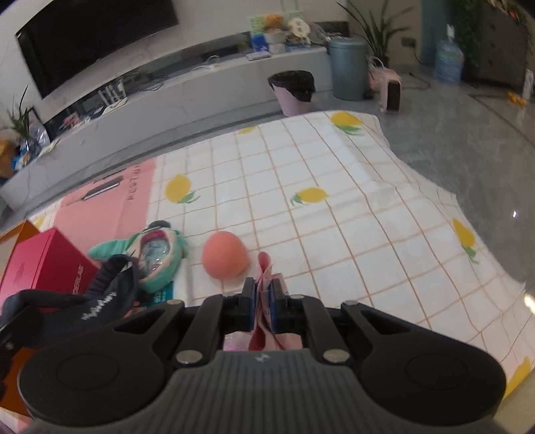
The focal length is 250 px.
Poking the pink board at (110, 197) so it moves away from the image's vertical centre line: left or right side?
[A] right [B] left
A
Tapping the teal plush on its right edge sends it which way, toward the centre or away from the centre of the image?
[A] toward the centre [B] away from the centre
B
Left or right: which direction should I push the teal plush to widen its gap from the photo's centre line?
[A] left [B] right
A
